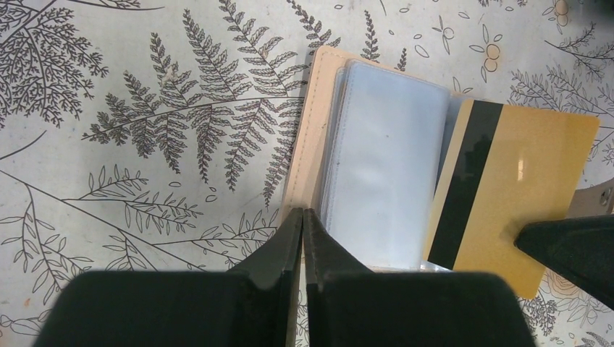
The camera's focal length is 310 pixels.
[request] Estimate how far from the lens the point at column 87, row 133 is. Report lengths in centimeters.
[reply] Around 13.0 cm.
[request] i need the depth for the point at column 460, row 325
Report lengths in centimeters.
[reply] Around 3.0 cm.
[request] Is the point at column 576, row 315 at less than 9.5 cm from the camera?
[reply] No.
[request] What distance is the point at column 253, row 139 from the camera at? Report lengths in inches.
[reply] Around 5.8 in.
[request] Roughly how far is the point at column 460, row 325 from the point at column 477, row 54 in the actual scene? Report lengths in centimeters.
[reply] Around 18.9 cm.
